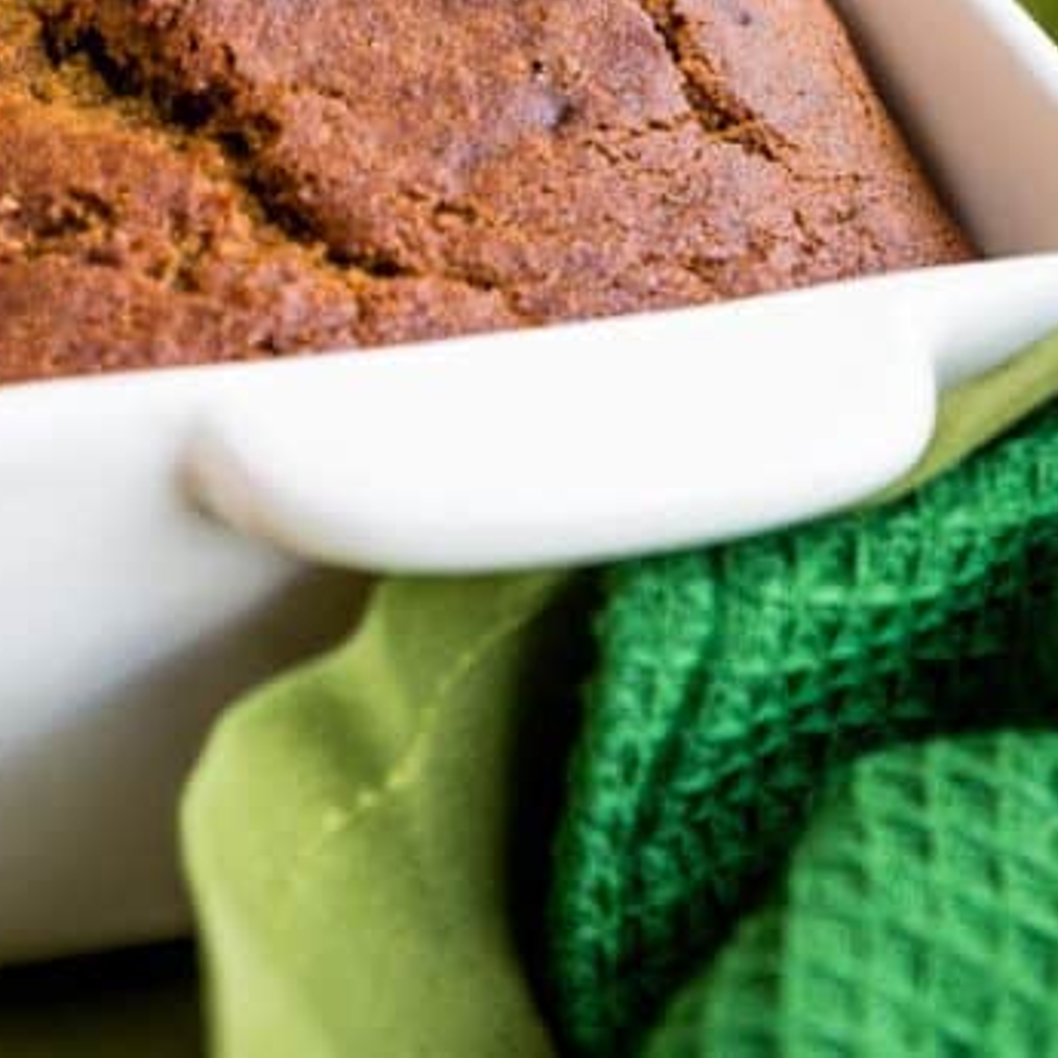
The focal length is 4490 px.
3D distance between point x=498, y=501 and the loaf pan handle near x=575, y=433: 1 centimeter
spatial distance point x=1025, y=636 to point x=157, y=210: 10 centimeters
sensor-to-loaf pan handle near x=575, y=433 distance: 42 centimeters
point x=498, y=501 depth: 42 centimeters
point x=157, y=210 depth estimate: 46 centimeters
